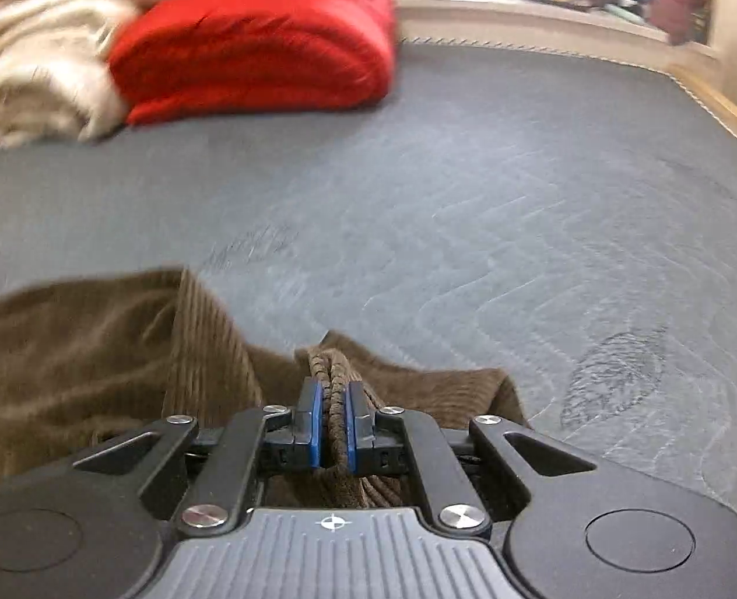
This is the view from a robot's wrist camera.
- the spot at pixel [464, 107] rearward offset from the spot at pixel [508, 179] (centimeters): 18.3
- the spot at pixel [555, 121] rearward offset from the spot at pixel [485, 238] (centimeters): 23.7
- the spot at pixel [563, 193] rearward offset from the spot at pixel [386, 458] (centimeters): 49.2
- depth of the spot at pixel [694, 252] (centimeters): 49.1
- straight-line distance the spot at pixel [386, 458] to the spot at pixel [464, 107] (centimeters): 83.7
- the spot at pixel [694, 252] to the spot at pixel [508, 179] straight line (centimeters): 30.3
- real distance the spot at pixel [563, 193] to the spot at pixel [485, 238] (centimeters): 17.7
